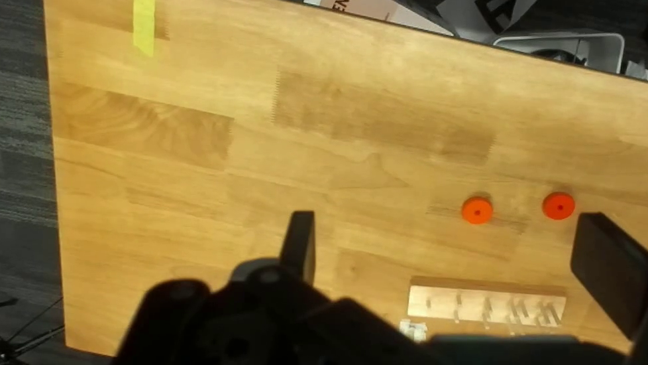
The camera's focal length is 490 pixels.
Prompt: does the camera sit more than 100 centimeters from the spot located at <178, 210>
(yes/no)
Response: No

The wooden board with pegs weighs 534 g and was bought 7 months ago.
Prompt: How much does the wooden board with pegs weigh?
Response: 534 g

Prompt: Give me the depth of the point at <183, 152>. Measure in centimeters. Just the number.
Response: 64.3

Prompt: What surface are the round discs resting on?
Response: They are resting on a light-brown wooden tabletop.

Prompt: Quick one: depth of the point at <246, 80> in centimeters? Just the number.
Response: 59.0

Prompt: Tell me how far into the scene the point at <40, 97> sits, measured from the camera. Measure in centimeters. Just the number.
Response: 150.6

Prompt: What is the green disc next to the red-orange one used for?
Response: There is no green disc; both of the round discs on the table are orange or red-orange.

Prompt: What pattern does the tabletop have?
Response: Wood grain in joined planks

